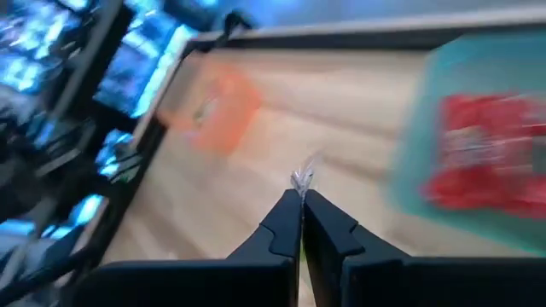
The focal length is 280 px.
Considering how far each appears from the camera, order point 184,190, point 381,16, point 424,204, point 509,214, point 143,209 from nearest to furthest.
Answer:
1. point 509,214
2. point 424,204
3. point 381,16
4. point 184,190
5. point 143,209

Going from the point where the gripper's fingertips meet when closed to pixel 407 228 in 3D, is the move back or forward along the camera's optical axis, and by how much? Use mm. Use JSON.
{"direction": "forward", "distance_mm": 126}

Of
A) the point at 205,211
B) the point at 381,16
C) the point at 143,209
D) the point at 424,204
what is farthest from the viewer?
the point at 143,209

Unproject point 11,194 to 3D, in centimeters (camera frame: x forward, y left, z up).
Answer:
(32.1, 31.2, -4.6)

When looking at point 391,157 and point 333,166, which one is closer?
point 391,157

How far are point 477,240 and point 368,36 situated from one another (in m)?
0.239

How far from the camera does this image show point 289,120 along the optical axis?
37.2 cm

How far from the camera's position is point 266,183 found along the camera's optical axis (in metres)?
0.359

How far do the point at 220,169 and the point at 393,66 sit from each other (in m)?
0.280

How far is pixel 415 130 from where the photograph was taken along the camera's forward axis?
10.22 inches

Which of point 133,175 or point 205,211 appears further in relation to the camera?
point 133,175

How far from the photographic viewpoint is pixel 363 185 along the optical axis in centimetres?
27.4

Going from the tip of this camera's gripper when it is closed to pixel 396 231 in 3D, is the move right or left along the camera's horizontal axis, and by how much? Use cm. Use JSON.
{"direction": "right", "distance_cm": 9.2}

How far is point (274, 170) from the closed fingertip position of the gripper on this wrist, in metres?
0.250

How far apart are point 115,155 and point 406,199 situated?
63.3cm

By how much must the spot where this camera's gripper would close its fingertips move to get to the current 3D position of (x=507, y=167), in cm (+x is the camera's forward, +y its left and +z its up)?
(7.1, -14.0, 1.0)

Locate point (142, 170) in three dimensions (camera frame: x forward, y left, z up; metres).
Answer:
(0.606, 0.300, -0.035)

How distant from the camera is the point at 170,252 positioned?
0.443 m

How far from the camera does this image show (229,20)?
525 mm

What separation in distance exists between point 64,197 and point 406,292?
0.642 meters

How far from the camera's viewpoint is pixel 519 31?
0.736ft

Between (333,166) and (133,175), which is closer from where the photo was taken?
(333,166)

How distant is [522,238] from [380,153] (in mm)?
124

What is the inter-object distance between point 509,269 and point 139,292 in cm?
4.8

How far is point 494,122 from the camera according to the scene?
190 millimetres

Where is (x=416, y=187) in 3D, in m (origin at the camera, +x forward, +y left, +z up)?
(0.242, -0.121, -0.029)

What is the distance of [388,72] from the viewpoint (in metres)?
0.299
